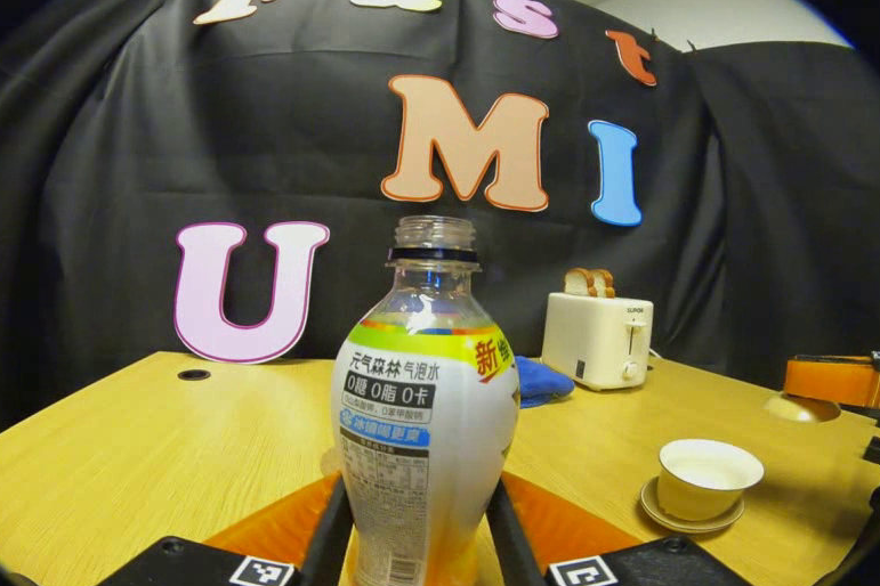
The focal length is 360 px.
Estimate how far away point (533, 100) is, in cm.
61.5
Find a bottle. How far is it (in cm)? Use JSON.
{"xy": [425, 379], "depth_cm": 9.5}
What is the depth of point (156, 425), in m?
0.301
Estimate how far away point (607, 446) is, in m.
0.313
